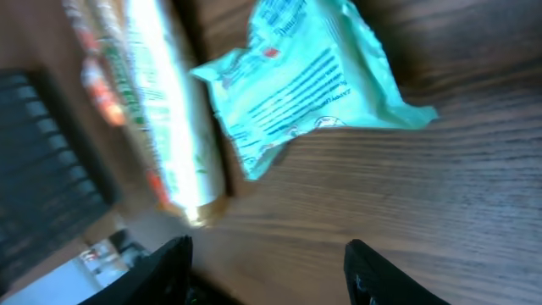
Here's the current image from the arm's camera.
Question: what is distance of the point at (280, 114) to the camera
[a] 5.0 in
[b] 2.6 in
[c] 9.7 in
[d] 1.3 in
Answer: a

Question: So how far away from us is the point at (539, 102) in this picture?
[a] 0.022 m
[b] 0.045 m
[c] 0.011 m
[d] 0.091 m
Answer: d

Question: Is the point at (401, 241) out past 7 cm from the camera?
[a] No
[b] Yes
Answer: b

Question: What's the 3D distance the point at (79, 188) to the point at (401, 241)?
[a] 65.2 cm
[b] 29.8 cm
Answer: a

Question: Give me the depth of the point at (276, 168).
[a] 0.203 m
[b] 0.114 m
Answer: a

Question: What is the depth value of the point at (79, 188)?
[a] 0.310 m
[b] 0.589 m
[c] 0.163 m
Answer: b

